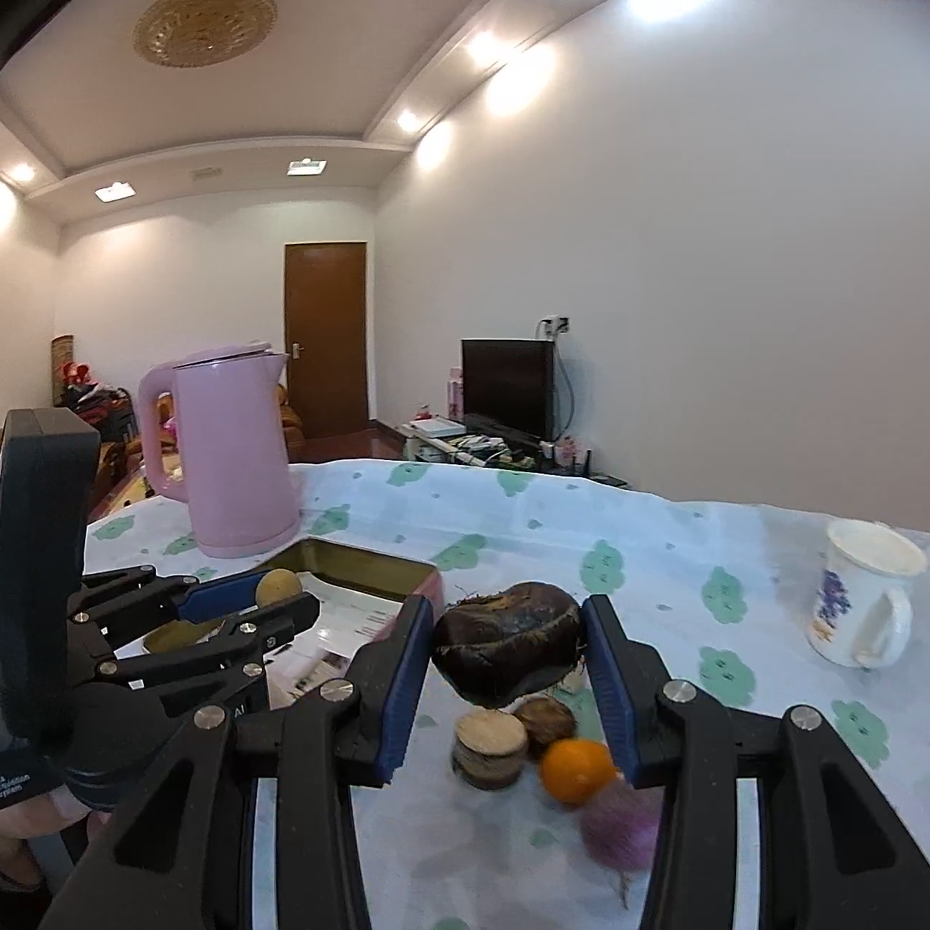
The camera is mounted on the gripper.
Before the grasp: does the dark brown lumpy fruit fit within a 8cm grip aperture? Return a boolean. true
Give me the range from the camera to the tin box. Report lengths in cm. 36.4cm
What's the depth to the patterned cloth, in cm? 28.2cm
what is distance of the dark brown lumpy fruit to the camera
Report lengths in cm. 10.0cm
